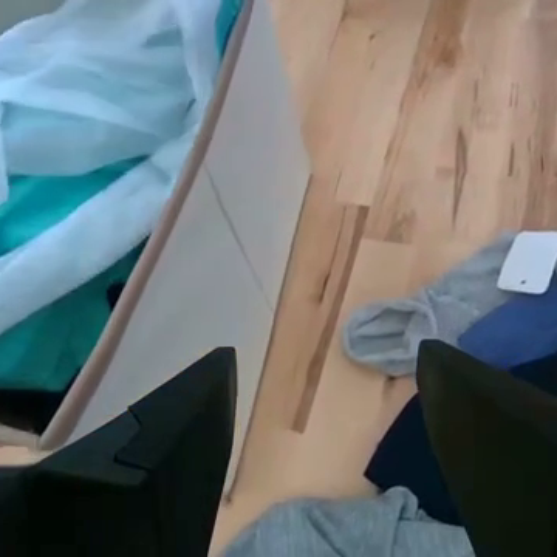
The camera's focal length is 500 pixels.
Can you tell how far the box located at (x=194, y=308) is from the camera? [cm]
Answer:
25.4 cm.
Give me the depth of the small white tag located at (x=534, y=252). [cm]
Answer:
Its depth is about 35.3 cm.
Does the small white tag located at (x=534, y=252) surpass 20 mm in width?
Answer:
Yes
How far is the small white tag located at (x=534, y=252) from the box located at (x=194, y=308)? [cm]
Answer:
approx 24.7 cm
